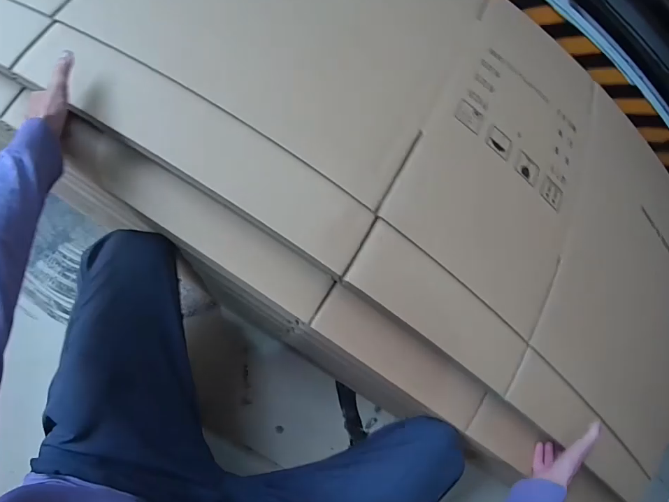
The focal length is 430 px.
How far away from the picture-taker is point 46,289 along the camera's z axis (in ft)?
2.139

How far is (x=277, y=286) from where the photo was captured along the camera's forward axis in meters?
0.542

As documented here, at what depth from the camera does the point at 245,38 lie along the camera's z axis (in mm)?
541

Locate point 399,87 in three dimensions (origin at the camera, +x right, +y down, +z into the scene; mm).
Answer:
(106, -234, 592)

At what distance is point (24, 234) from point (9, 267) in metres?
0.048

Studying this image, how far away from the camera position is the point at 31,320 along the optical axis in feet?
2.061

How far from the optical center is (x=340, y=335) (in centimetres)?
54.9

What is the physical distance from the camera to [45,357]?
2.009 ft

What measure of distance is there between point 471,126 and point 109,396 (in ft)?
2.020

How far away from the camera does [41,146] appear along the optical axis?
1.216ft

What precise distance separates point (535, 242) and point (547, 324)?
121 mm

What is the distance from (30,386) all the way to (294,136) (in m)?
0.622

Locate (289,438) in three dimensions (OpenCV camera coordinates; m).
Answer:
(-0.069, 0.345, 0.741)

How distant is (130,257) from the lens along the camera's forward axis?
507 mm

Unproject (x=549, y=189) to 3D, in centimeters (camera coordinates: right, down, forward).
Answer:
(36.3, -10.1, 64.2)

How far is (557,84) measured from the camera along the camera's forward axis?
0.729 meters

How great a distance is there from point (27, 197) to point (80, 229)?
0.424m
